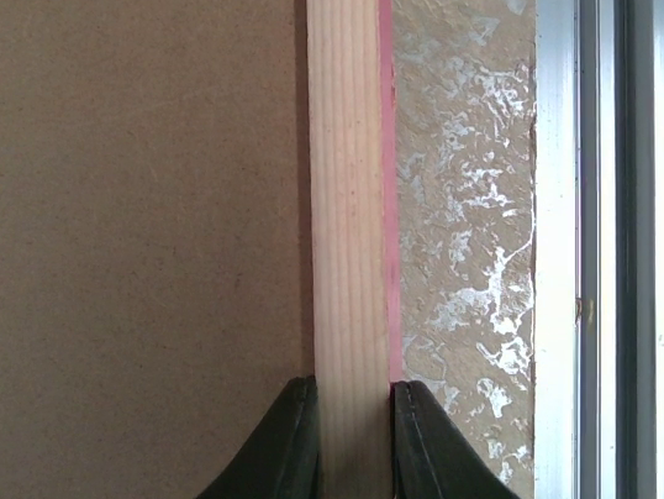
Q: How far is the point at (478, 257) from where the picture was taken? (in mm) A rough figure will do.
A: 170 millimeters.
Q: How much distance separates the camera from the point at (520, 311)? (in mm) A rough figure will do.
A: 168 millimeters.
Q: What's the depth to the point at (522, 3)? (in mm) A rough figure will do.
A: 170 millimeters.
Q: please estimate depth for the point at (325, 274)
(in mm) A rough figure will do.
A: 86 millimeters.
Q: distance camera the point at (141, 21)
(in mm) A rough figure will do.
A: 136 millimeters.
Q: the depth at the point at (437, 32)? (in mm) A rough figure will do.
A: 173 millimeters.
